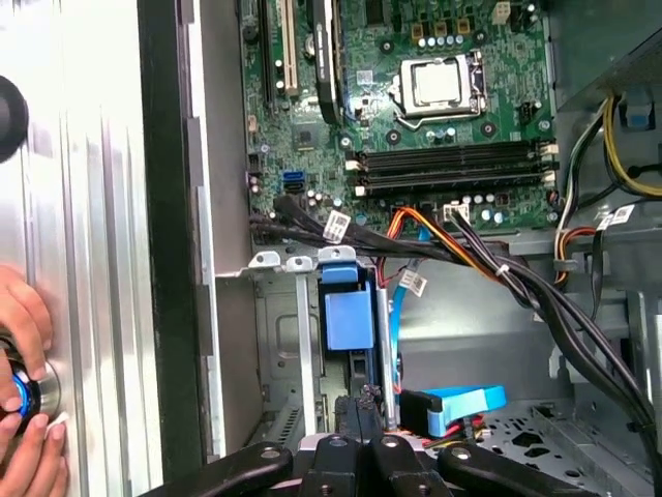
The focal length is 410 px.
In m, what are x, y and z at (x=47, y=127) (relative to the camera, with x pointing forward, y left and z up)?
(0.372, 0.261, 0.115)

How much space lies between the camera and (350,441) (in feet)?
0.376

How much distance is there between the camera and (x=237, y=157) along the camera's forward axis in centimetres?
31.3

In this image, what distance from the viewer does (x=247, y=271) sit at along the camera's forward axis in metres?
0.204

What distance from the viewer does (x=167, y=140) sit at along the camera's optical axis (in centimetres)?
18.0

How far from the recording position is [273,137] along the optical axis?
337mm

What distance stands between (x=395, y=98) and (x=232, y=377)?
0.245 metres

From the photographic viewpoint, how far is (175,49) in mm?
181

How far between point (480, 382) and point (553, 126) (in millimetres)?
217

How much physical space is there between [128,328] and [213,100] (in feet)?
0.715

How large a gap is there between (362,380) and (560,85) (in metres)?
0.287

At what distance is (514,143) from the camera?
0.317 metres

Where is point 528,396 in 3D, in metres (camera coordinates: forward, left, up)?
(0.334, -0.162, -0.118)

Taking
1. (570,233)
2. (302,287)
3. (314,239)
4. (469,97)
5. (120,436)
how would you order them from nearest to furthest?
(302,287) < (314,239) < (570,233) < (469,97) < (120,436)

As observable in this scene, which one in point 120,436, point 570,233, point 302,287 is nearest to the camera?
point 302,287

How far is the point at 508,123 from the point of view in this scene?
0.324 meters

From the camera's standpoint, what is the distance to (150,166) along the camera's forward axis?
0.180 m

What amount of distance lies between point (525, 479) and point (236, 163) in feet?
0.894

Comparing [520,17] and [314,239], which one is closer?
[314,239]

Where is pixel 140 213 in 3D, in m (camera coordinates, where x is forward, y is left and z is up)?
(0.364, 0.171, 0.035)

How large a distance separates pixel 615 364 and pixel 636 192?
0.137 m

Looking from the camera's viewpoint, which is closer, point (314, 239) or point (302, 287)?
point (302, 287)
